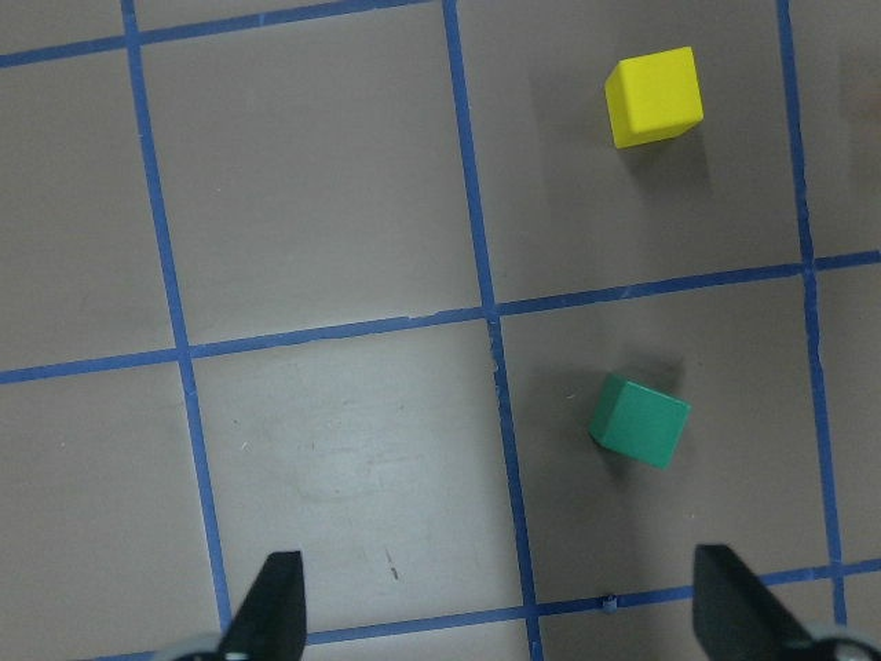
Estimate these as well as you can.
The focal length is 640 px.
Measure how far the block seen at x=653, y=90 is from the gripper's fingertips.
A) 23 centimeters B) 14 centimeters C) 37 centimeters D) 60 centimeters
C) 37 centimeters
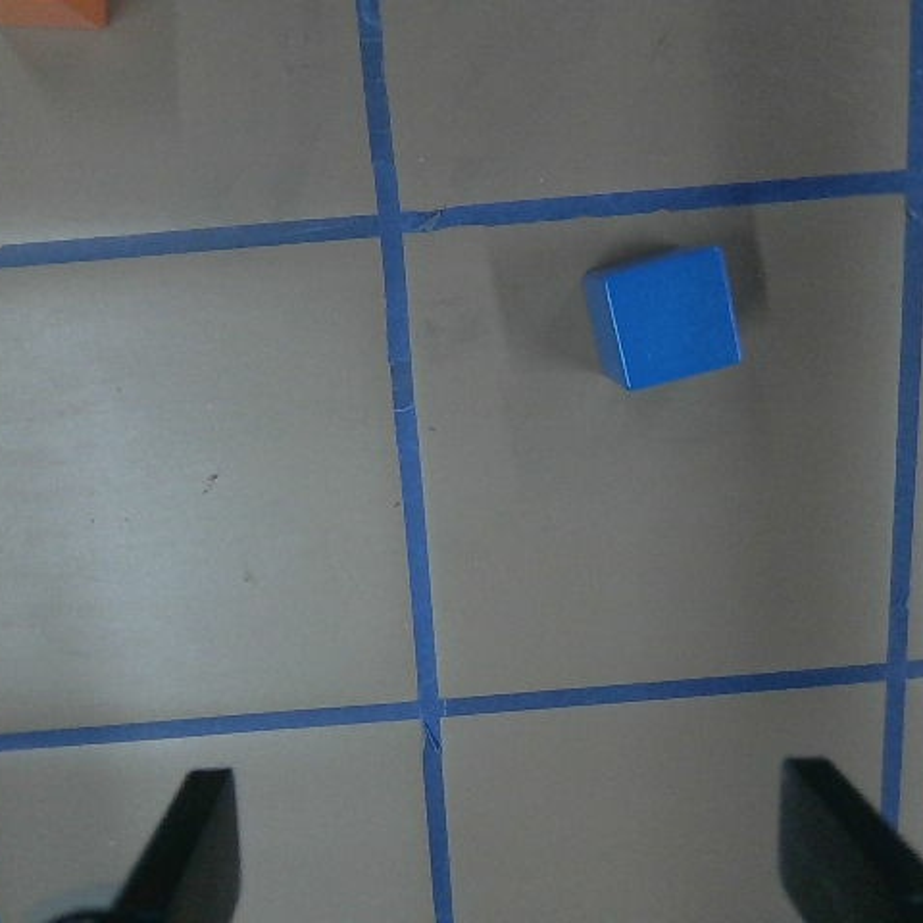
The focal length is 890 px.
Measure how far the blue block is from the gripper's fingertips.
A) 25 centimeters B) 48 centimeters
A) 25 centimeters
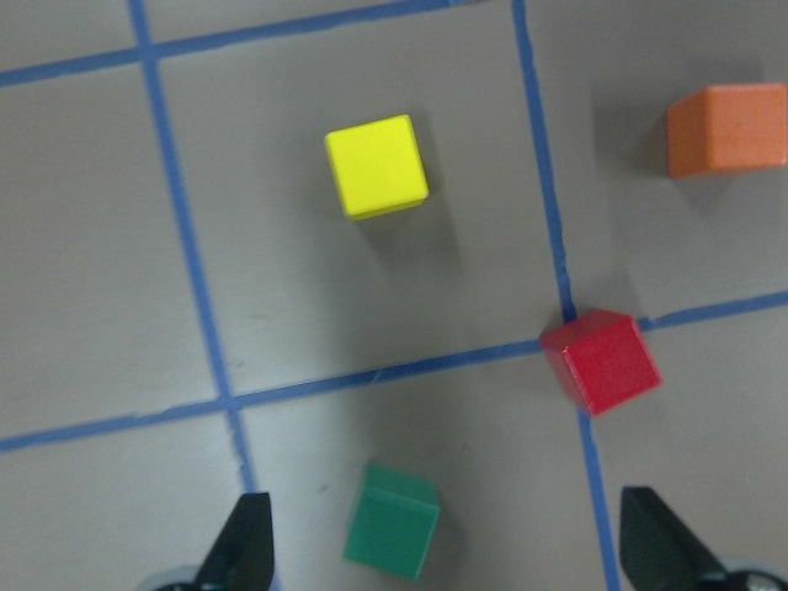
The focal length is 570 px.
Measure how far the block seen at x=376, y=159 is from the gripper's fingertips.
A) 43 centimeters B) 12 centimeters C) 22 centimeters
C) 22 centimeters
